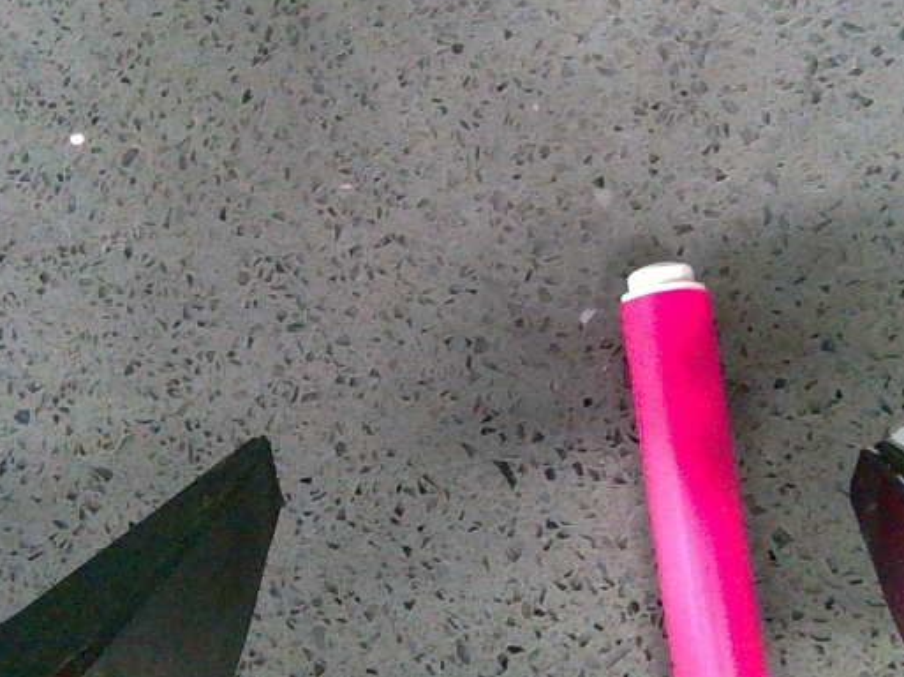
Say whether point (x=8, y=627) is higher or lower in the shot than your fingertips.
lower

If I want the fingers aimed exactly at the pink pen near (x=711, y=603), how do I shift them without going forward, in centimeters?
right by 2.6 / down by 2.6

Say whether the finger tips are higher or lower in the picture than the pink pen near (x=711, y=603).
higher

